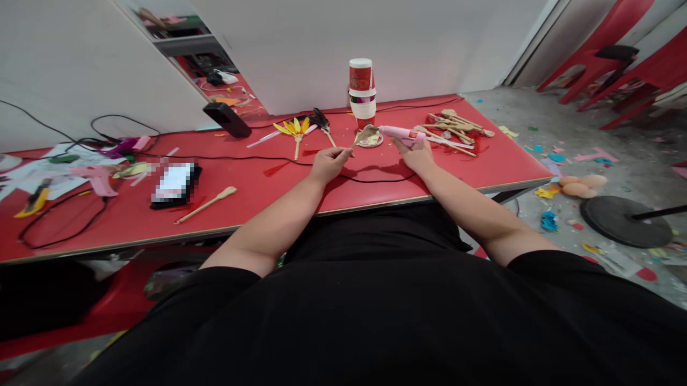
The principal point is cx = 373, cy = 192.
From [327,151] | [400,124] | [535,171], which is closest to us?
[327,151]

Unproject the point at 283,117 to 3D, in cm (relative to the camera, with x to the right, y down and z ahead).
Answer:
(-35.6, -39.2, 69.0)

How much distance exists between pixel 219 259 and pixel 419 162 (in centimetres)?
43.7

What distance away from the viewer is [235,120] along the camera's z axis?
0.56 m

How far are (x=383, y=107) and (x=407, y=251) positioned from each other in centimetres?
68.0

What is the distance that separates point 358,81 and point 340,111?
266mm

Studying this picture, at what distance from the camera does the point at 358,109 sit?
1.670 feet

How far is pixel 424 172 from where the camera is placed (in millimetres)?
405

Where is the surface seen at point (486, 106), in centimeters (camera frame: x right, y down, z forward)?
(121.1, -122.5, 188.4)

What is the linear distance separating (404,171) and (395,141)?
0.11 meters

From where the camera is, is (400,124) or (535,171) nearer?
(535,171)

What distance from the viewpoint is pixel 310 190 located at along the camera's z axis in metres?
0.39

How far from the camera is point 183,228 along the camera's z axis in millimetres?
420

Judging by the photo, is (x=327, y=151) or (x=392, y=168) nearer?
(x=327, y=151)

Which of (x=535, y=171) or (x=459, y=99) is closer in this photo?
(x=535, y=171)

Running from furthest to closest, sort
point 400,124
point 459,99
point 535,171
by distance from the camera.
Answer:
point 459,99, point 400,124, point 535,171

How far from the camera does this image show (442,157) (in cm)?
50.9

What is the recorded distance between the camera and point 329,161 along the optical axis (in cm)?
41.0

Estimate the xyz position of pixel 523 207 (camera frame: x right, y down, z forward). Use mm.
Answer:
(1007, 137, 1181)

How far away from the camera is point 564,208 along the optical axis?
116.7 cm

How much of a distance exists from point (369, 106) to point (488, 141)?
388 mm

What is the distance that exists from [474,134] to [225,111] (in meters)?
0.77

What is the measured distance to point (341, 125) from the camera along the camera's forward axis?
2.057 ft
